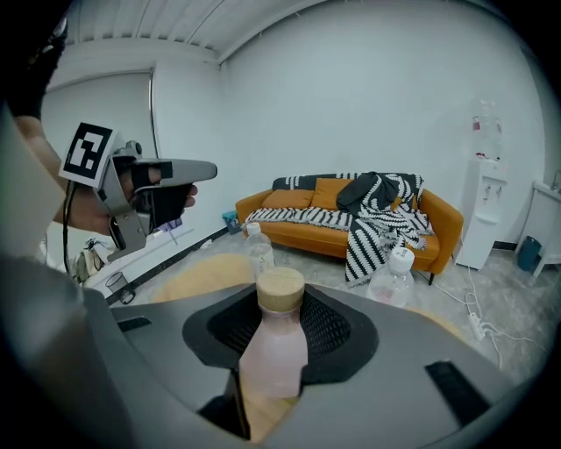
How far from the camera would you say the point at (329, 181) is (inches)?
Around 47.2in.

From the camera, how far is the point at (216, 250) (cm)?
Around 157.1cm.

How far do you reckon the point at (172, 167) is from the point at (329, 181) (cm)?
Around 127.1cm.

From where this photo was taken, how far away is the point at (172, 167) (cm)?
Around 11.0cm.

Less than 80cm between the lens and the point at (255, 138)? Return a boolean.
False

